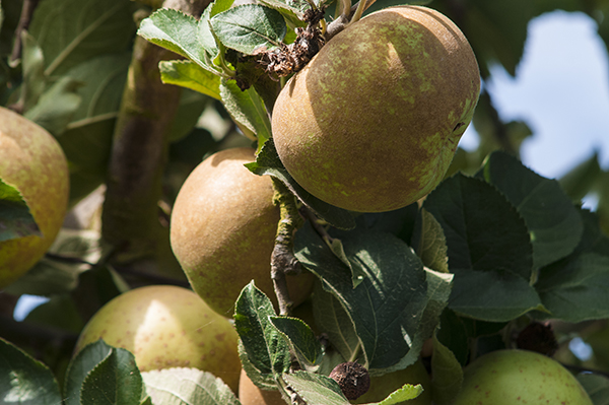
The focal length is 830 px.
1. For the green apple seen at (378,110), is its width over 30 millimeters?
yes
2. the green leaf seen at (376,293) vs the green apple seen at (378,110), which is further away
the green leaf
